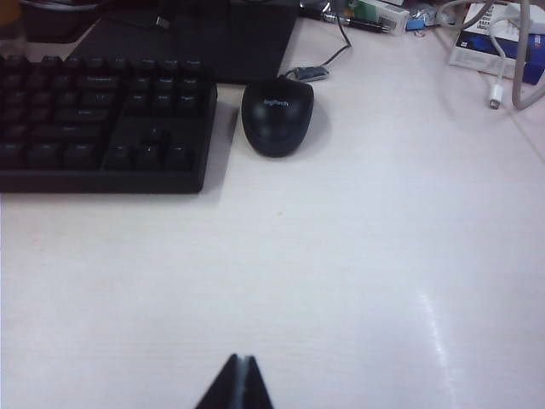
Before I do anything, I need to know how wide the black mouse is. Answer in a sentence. I'd say 5.8 centimeters.
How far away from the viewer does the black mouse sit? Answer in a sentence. The depth is 31.5 centimeters.
